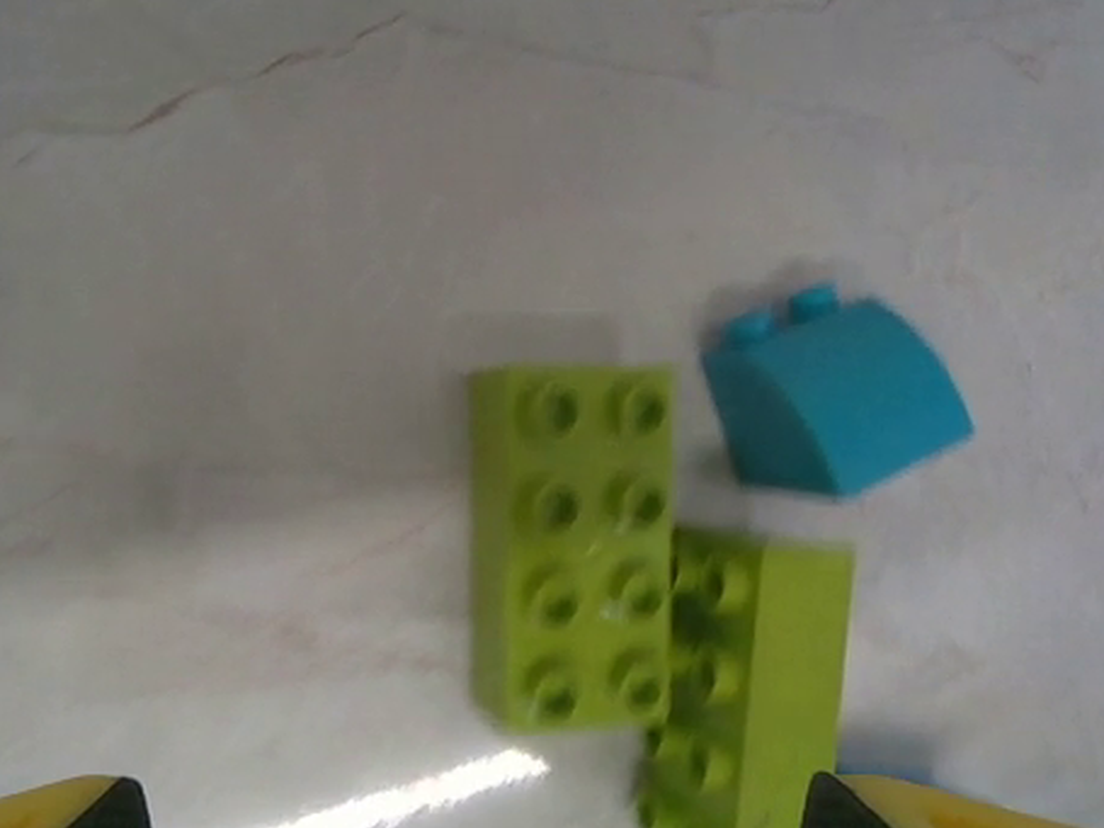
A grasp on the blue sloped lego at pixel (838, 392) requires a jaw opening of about 1.6 inches.
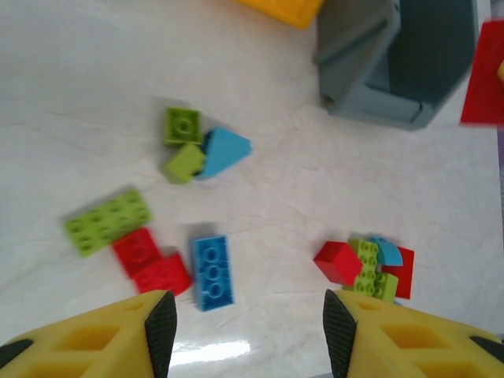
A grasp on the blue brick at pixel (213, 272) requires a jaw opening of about 1.3 inches.
